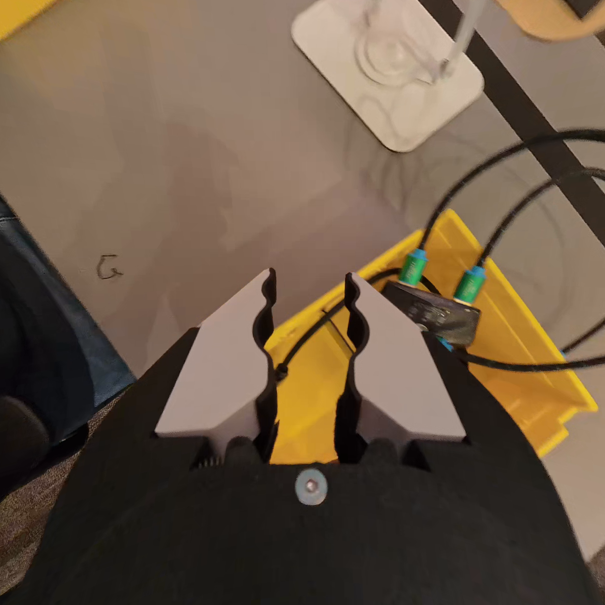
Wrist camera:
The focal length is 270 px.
Which one is closer to the lens, the spot at pixel <67, 329> or the spot at pixel <437, 361>, in this image? -> The spot at pixel <437, 361>.
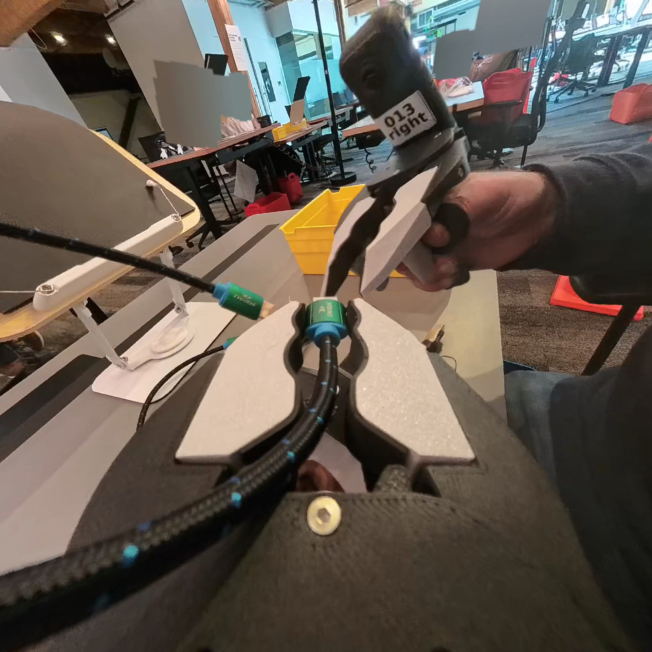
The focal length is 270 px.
Which one is closer to the lens, the spot at pixel <593, 243> or the spot at pixel <645, 383>, in this image? -> The spot at pixel <645, 383>.
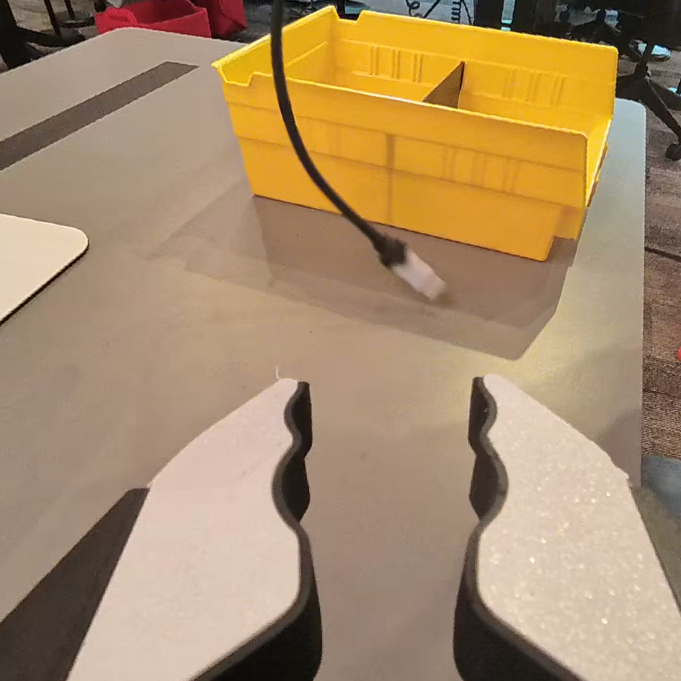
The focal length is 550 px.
Which one is closer to the lens, the spot at pixel <118, 668> or the spot at pixel <299, 42>, in this image? -> The spot at pixel <118, 668>.
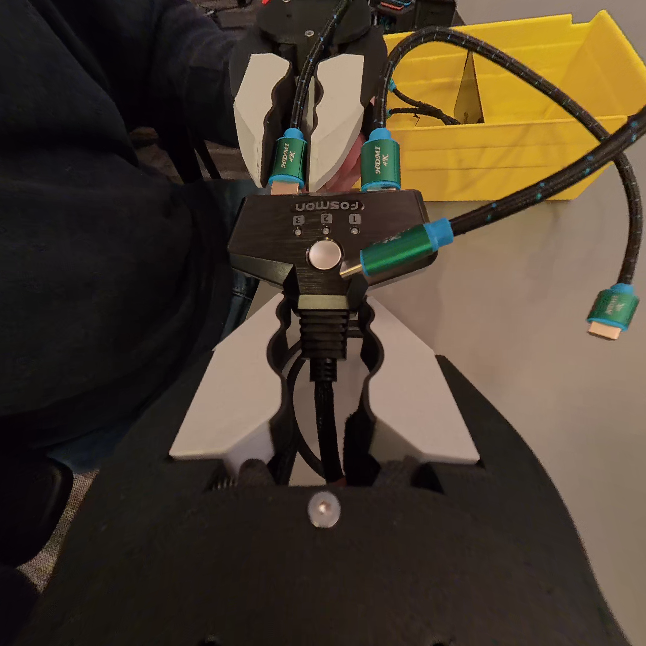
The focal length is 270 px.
Which one is closer to the lens, the spot at pixel <562, 479> or the spot at pixel <119, 433>, in this image? -> The spot at pixel <562, 479>.
